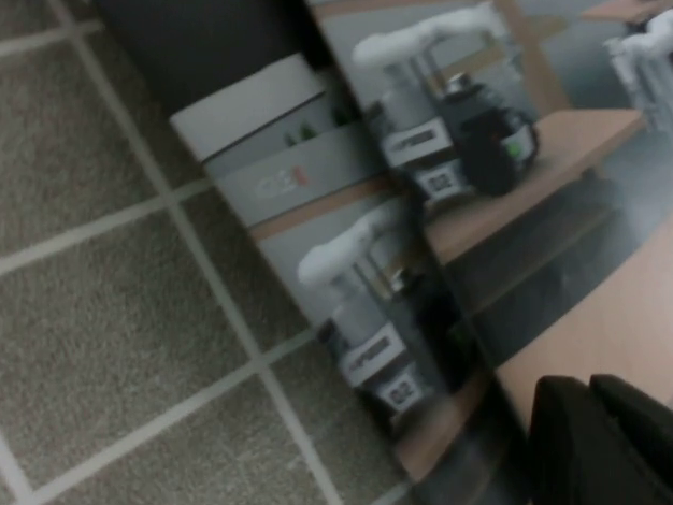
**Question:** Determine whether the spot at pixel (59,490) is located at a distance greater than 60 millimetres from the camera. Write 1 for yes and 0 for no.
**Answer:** 1

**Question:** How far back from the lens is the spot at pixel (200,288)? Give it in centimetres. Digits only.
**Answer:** 11.5

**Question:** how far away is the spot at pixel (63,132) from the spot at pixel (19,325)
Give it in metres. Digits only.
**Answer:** 0.033

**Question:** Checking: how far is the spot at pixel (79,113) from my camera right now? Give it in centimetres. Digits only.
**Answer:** 11.1

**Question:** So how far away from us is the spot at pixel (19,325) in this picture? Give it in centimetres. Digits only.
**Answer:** 9.9

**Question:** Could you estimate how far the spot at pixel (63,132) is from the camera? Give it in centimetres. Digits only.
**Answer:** 10.9

